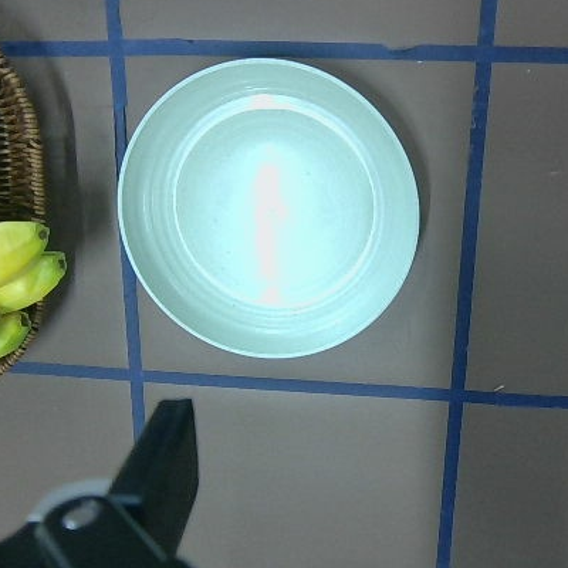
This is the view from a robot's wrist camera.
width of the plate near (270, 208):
7.7 inches.
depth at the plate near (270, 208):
17.6 inches.
